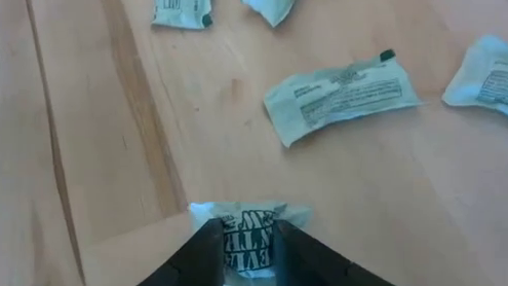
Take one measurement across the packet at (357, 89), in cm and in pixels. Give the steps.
Real span ≈ 5.8 cm
Opposite edges: (270, 117), (407, 73)
Apparent span = √((407 - 270)² + (117 - 73)²) = 144 px
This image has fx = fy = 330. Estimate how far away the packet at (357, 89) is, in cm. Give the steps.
Distance = focal length × real span / apparent span = 330 × 5.8 / 144 = 13.3 cm
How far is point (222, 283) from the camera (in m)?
0.10
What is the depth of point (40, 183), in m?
0.13
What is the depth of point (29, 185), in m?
0.13
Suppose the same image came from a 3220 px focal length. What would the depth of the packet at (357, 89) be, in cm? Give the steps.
Distance = focal length × real span / apparent span = 3220 × 5.8 / 144 = 129.7 cm
